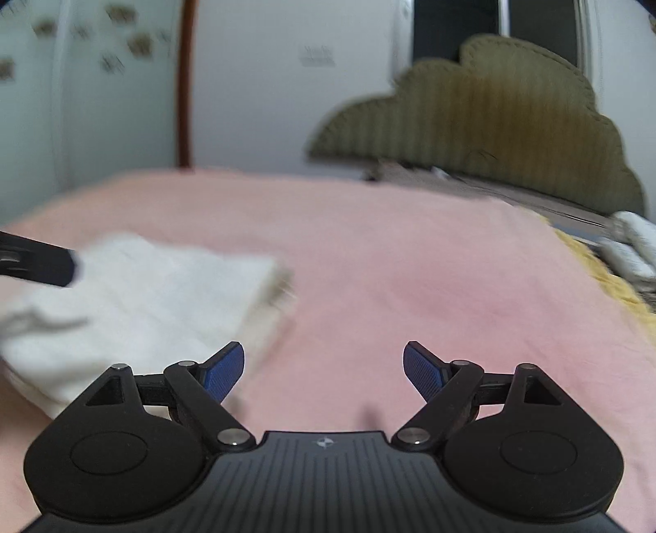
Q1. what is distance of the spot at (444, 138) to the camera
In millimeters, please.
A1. 1285 millimeters.

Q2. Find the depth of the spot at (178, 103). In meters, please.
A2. 1.425 meters.

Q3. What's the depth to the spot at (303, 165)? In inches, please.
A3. 60.6 inches.

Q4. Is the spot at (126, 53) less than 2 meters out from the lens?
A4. Yes.

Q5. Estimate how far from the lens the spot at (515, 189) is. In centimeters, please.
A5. 126.9 centimeters.

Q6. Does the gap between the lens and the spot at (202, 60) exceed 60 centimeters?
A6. Yes.

